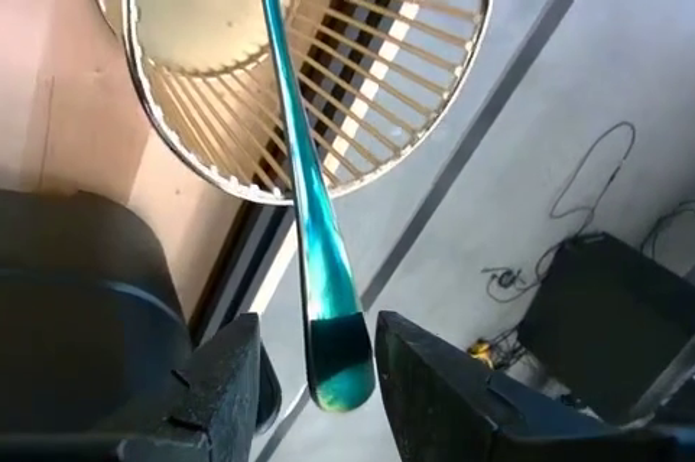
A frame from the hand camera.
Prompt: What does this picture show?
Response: A shiny teal utensil handle sits between two black gripper fingers, with a gold-toned wire basket behind it and a black box and cables on a grey surface.

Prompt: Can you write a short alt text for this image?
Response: Black gripper fingers around a teal metallic handle in front of a wire basket.

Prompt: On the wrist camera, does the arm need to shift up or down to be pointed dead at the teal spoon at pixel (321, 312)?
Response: In the picture, up.

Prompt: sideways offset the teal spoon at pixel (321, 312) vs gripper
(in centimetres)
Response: Just about 0.2 centimetres left.

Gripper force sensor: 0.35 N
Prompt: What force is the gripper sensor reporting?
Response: 0.35 N

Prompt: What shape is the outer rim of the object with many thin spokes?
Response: Round

